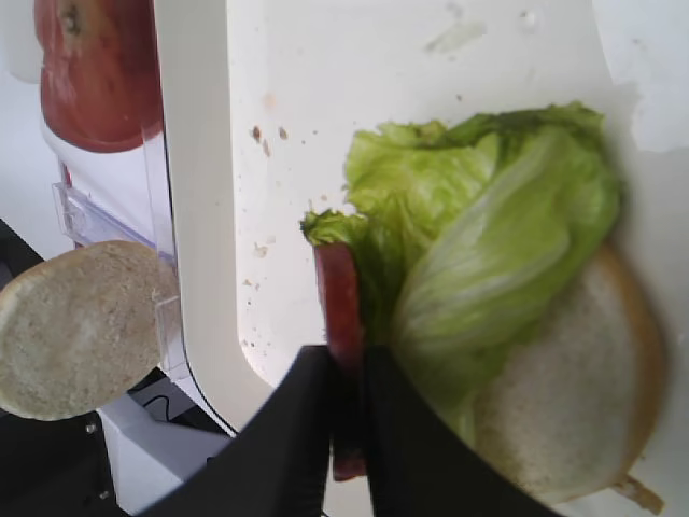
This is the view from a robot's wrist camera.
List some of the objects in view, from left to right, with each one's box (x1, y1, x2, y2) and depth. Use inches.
1. bread bun: [0, 241, 177, 420], 9.6 in
2. clear plastic container: [33, 0, 189, 379], 7.3 in
3. red tomato: [34, 0, 163, 152], 7.3 in
4. white tray: [156, 0, 689, 517], 7.5 in
5. green lettuce leaf: [303, 103, 619, 443], 4.3 in
6. red tomato: [314, 243, 363, 377], 4.3 in
7. bread bun: [476, 246, 665, 504], 5.0 in

